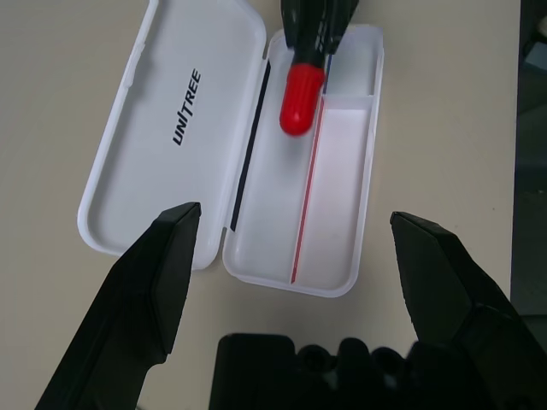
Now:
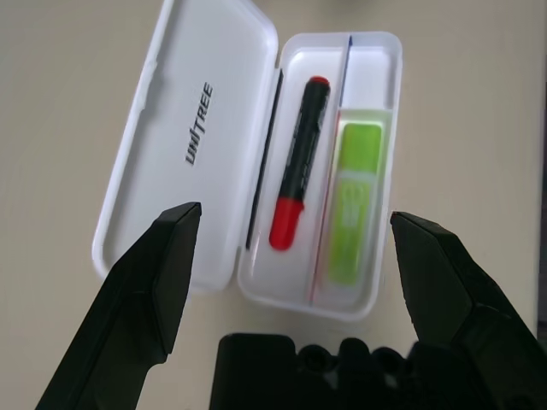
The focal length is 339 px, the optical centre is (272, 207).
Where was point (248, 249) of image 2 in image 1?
[233, 230]
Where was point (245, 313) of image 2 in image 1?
[230, 292]
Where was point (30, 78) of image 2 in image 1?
[24, 68]
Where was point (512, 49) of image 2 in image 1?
[488, 42]
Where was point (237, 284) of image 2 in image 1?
[221, 264]
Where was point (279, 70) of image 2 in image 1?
[267, 60]
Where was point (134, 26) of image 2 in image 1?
[128, 19]
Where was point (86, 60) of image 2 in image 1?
[81, 51]
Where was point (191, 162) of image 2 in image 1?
[178, 143]
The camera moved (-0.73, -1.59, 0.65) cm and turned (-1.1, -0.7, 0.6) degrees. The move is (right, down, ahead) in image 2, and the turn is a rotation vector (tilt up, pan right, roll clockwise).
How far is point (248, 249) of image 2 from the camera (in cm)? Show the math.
In image 1: (233, 230)
Lens distortion: small
Without the rotation = (233, 230) rotated by (1.1, 0.7, -0.6) degrees = (237, 224)
Disparity in y = 224 - 249 = -25 px
Pixels from centre = 224 - 207 = 17 px
Depth = (focal length × move down - pixels from centre × move ahead) / disparity = (339 × (-1.59) - 17 × 0.65) / (-25) = (-539.01 - 11.05) / (-25) = -550.06 / (-25) = 22.0 cm
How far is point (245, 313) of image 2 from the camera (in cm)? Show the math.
In image 1: (230, 292)
Lens distortion: small
Without the rotation = (230, 292) rotated by (1.1, 0.7, -0.6) degrees = (235, 285)
Disparity in y = 285 - 313 = -28 px
Pixels from centre = 285 - 207 = 78 px
Depth = (focal length × move down - pixels from centre × move ahead) / disparity = (339 × (-1.59) - 78 × 0.65) / (-28) = (-539.01 - 50.7) / (-28) = -589.71 / (-28) = 21.1 cm
